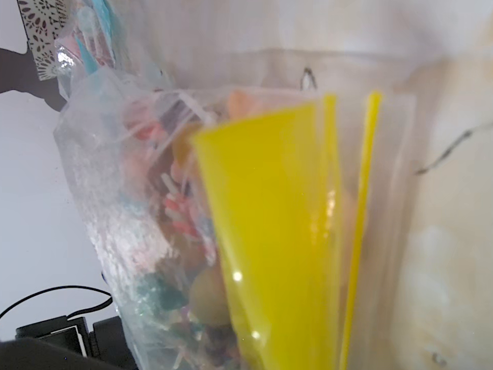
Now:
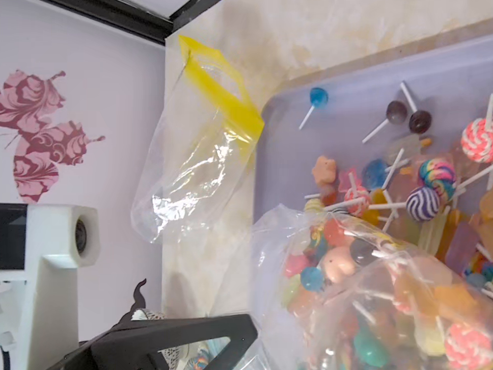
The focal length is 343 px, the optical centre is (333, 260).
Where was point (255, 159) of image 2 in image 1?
out of view
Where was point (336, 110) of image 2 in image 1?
out of view
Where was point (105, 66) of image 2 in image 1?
out of view
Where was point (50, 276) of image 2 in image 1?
moved
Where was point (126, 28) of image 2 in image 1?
out of view
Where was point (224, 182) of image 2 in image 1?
out of view
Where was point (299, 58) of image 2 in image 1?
out of view
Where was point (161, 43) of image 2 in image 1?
out of view
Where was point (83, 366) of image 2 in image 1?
moved
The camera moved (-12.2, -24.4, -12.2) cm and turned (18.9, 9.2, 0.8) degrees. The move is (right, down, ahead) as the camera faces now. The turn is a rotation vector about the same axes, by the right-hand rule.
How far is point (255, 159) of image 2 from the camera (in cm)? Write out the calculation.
Same point in image 1: out of view, so can't triangulate
Estimated depth ≈ 37.9 cm
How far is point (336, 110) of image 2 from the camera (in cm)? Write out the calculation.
Same point in image 1: out of view, so can't triangulate
Estimated depth ≈ 29.0 cm
